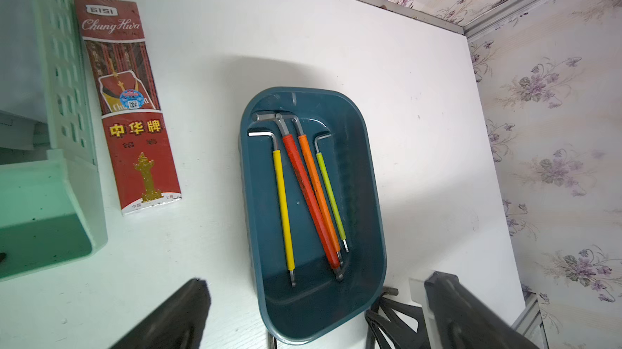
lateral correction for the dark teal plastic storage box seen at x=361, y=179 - right
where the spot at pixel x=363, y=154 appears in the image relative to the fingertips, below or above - above
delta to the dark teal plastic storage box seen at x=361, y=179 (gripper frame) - 5.5 centimeters right, 8.9 centimeters down and 21.5 centimeters forward
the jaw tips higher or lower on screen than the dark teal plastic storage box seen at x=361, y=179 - lower
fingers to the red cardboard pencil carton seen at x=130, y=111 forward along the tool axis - 15.7 centimeters
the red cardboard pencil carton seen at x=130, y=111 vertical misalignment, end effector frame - 2.0 centimeters up
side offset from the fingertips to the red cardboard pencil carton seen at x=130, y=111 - 18.2 centimeters left
